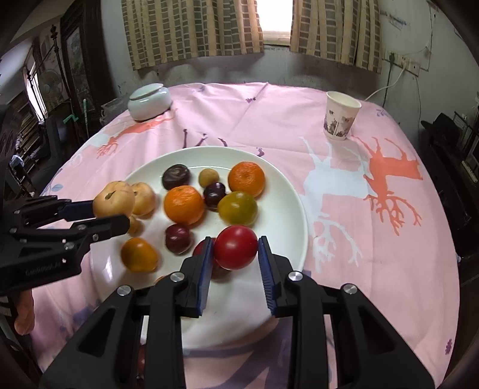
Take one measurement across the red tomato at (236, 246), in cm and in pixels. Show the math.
Physical size ≈ 3.0 cm
Endpoints: (236, 225), (236, 269)
Size in pixels = 269 − 225 = 44 px
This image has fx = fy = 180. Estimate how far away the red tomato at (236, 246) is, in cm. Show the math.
Depth = focal length × physical size / size in pixels = 180 × 3.0 / 44 = 12.3 cm
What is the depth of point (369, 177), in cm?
23.5
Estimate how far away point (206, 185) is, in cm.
23.6
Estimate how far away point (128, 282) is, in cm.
16.5
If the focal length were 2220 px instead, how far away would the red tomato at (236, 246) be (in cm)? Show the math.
Depth = focal length × physical size / size in pixels = 2220 × 3.0 / 44 = 151.4 cm
